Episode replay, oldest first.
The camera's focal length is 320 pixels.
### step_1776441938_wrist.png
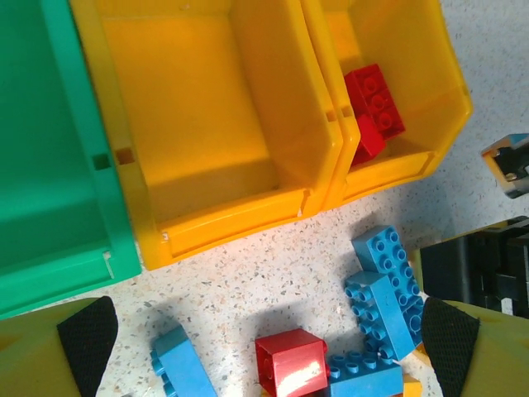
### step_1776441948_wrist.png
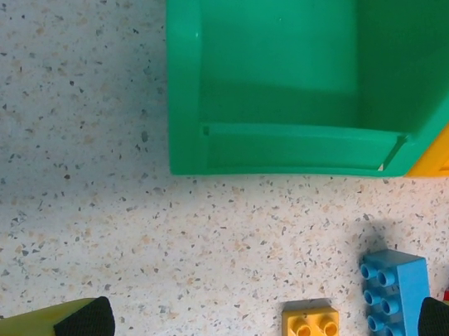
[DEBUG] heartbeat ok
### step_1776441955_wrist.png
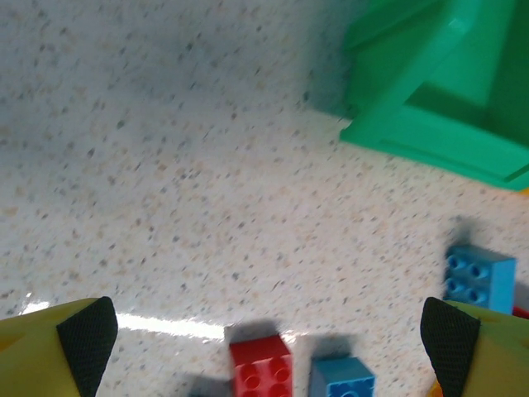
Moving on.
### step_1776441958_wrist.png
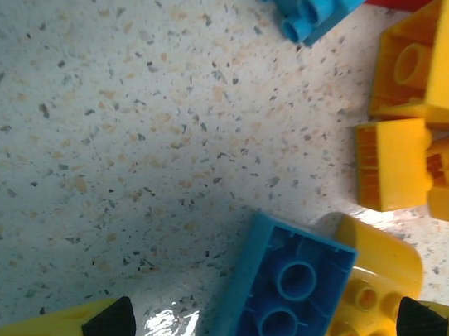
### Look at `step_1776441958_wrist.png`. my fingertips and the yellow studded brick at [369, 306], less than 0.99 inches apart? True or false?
false

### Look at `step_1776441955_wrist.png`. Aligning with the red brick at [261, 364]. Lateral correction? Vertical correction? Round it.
0 inches to the left and 3 inches down, roughly.

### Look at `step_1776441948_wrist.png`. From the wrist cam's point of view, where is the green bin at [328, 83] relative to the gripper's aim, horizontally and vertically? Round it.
The move is 1 inch to the right and 2 inches up.

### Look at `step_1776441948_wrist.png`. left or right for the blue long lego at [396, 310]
Easy: right.

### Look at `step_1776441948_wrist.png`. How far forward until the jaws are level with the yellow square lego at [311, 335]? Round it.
The yellow square lego at [311, 335] is 2 inches ahead.

